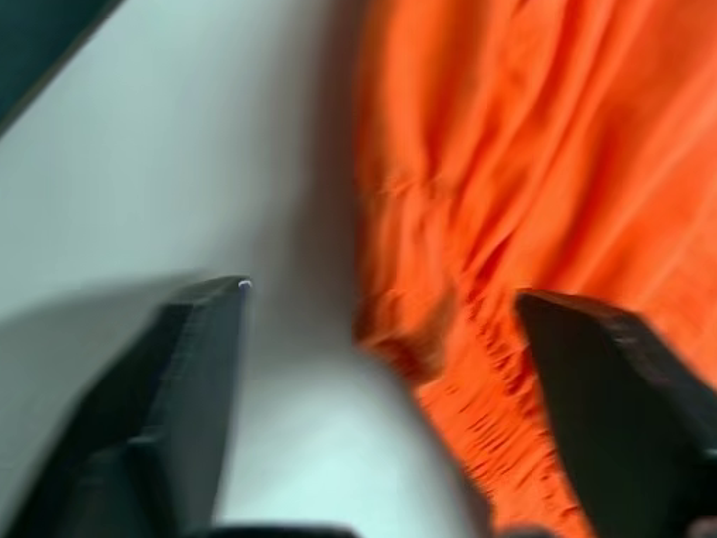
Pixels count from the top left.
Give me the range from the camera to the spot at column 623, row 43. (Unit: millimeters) It's roughly 145 millimeters from the lens.
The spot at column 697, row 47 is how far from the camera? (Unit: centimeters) Close to 15.3 centimeters.
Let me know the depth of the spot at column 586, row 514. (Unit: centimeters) Roughly 8.3 centimeters from the viewpoint.
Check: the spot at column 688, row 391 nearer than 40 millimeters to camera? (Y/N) N
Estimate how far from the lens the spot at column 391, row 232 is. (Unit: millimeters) About 96 millimeters from the camera.
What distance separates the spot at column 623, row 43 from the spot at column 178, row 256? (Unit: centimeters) It comes to 12.4 centimeters.
